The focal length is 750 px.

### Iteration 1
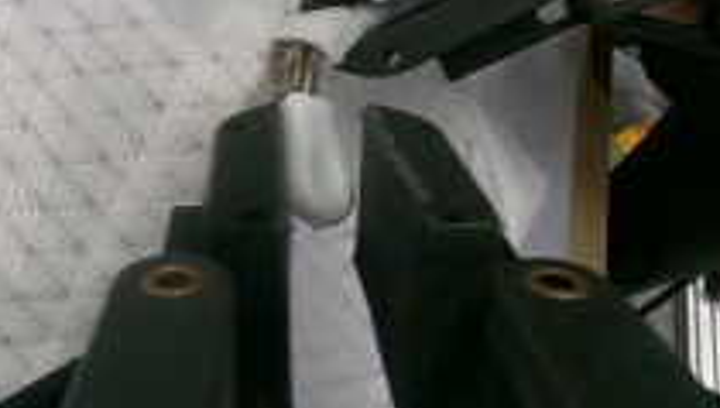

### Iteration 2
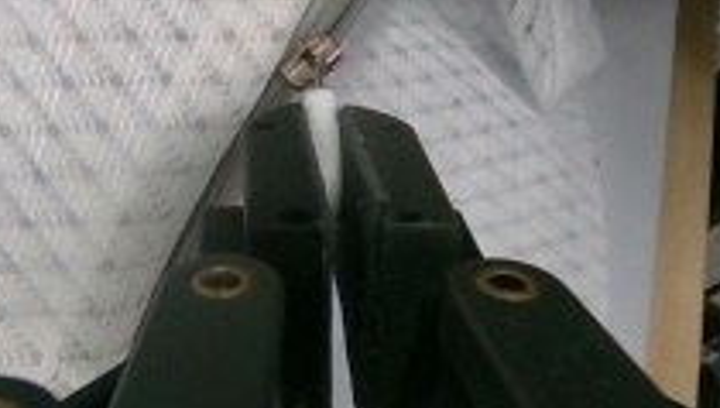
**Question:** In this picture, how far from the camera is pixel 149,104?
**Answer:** 13.7 cm

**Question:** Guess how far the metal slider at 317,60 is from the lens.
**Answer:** 14.4 cm

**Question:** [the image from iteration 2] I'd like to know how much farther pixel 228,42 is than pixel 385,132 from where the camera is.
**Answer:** 3.9 cm

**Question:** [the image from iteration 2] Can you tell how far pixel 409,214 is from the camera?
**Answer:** 8.3 cm

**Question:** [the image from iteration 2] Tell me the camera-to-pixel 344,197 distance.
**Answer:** 9.9 cm

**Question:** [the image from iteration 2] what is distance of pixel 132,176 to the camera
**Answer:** 13.5 cm

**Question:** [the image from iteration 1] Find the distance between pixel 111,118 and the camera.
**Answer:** 14.6 cm

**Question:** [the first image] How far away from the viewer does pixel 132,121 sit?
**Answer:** 14.8 cm

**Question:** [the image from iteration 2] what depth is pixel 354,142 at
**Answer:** 10.0 cm

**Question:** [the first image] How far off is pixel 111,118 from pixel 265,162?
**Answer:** 6.4 cm

